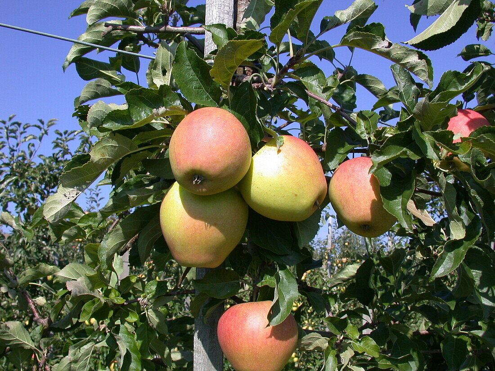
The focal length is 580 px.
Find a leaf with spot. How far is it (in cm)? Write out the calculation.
Pixel: (389, 51)
Opposite edges: (349, 31), (432, 71)
Apparent size = sqrt((432 - 349)^2 + (71 - 31)^2) = 92 px
Physical size: about 8.4 cm
Depth = focal length * physical size / apparent size = 580 * 8.4 / 92 = 53.0 cm
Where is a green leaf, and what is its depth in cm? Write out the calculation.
Pixel: (85, 174)
Opposite edges: (44, 216), (124, 136)
Apparent size = sqrt((124 - 44)^2 + (216 - 136)^2) = 113 px
Physical size: about 10.2 cm
Depth = focal length * physical size / apparent size = 580 * 10.2 / 113 = 52.4 cm
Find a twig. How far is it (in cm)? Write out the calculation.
Pixel: (152, 29)
Opposite edges: (101, 33), (204, 30)
Apparent size = sqrt((204 - 101)^2 + (33 - 30)^2) = 103 px
Physical size: about 11.9 cm
Depth = focal length * physical size / apparent size = 580 * 11.9 / 103 = 67.0 cm
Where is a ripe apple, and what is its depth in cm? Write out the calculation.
Pixel: (209, 151)
Opposite edges: (198, 194), (220, 109)
Apparent size = sqrt((220 - 198)^2 + (194 - 109)^2) = 88 px
Physical size: about 7.3 cm
Depth = focal length * physical size / apparent size = 580 * 7.3 / 88 = 48.1 cm
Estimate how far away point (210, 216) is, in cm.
50.5
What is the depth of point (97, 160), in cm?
51.3
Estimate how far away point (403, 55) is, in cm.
52.5
